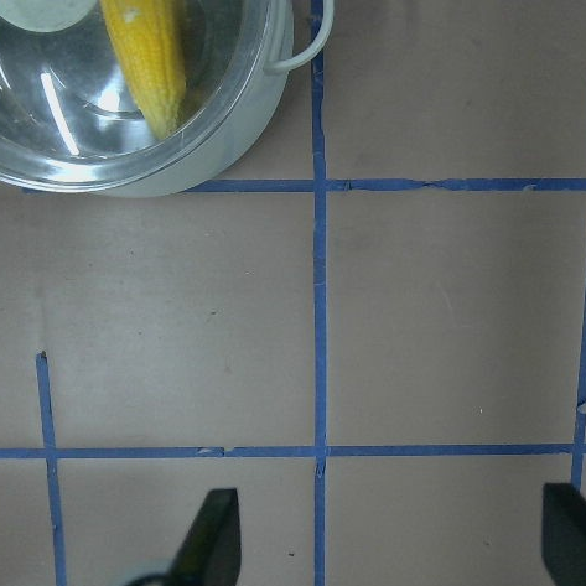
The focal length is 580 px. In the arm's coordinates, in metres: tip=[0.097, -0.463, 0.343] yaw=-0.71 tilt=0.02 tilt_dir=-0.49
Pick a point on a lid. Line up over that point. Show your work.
Lid: pixel (36, 96)
Where the gripper would land: (354, 320)
Offset right in the picture ≈ -0.225 m
Offset up in the picture ≈ 0.181 m
Picture right, in the arm's axes = (cos(yaw), sin(yaw)) = (cos(-0.71), sin(-0.71)) = (0.758, -0.652)
Picture up, in the arm's axes = (-sin(yaw), cos(yaw)) = (0.652, 0.758)
Move = offset right × picture right + offset up × picture up = -0.225 × (0.758, -0.652) + 0.181 × (0.652, 0.758) = (-0.053, 0.284) m
Goal = tip + move = (0.097, -0.463) + (-0.053, 0.284) = (0.044, -0.179) m
Length of the move = √((-0.053)² + 0.284²) = 0.289 m
Lined up before moving (within 0.02 m)? 0.289 ≥ 0.02, so no
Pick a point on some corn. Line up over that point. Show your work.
Corn: pixel (143, 27)
Where the gripper would land: (354, 320)
Offset right in the picture ≈ -0.135 m
Offset up in the picture ≈ 0.214 m
Picture right, in the arm's axes = (cos(yaw), sin(yaw)) = (cos(-0.71), sin(-0.71)) = (0.758, -0.652)
Picture up, in the arm's axes = (-sin(yaw), cos(yaw)) = (0.652, 0.758)
Move = offset right × picture right + offset up × picture up = -0.135 × (0.758, -0.652) + 0.214 × (0.652, 0.758) = (0.037, 0.250) m
Goal = tip + move = (0.097, -0.463) + (0.037, 0.250) = (0.134, -0.213) m
Length of the move = √(0.037² + 0.250²) = 0.253 m
Lined up before moving (within 0.02 m)? 0.253 ≥ 0.02, so no
